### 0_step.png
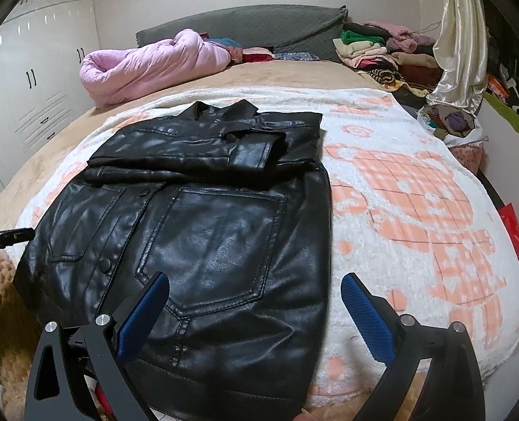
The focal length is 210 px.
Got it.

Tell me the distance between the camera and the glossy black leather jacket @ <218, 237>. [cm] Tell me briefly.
It's about 20.7 cm away.
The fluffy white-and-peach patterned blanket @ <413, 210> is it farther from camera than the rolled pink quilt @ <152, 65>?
No.
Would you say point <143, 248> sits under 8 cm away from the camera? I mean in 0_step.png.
No.
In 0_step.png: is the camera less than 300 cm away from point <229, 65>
Yes.
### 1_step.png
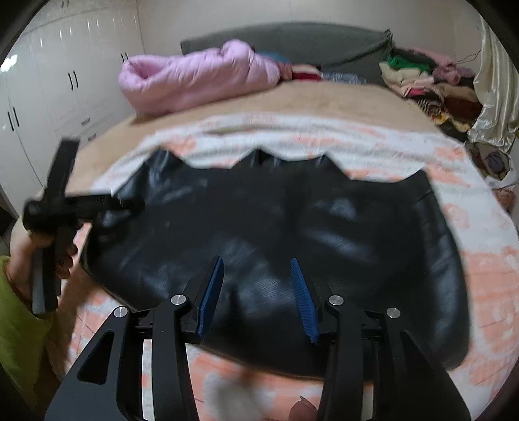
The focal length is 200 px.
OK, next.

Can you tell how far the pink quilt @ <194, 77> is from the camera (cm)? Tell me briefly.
Its depth is about 75.4 cm.
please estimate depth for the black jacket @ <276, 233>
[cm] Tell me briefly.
21.2 cm or so.
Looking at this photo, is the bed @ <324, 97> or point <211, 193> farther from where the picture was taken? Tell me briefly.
The bed @ <324, 97> sits farther back.
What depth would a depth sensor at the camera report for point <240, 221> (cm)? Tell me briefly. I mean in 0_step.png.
It's roughly 22.0 cm from the lens.
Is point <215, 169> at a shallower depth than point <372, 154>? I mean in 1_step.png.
Yes.
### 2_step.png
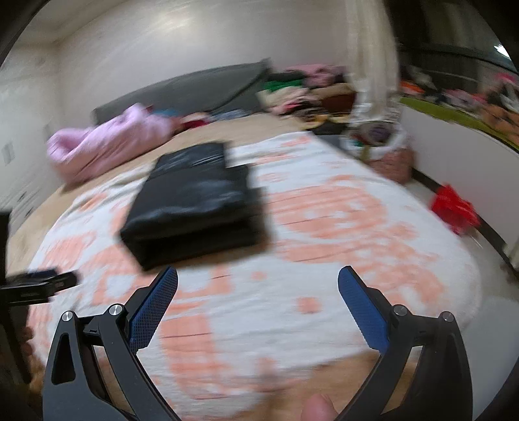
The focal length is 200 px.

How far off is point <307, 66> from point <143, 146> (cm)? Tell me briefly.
I get 161.5 cm.
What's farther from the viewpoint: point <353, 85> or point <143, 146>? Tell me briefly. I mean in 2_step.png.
Point <353, 85> sits farther back.
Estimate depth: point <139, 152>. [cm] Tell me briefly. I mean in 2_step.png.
Around 106.8 cm.
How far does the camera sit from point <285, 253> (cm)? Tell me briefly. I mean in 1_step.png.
19.0 cm from the camera.
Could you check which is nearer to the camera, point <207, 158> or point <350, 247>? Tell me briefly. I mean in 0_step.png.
The nearer one is point <350, 247>.
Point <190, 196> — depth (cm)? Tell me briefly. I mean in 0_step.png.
Roughly 25.1 cm.
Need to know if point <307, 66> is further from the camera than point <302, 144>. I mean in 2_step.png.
Yes.
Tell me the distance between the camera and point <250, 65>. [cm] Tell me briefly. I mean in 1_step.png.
Close to 83.8 cm.
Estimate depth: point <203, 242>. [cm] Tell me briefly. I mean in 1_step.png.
Point <203, 242> sits about 20.7 cm away.
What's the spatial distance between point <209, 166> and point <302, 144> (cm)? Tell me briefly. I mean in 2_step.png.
roughly 47.8 cm
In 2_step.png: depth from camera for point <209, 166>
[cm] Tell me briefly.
33.1 cm.
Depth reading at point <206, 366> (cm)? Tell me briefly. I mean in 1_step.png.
It's roughly 13.2 cm from the lens.
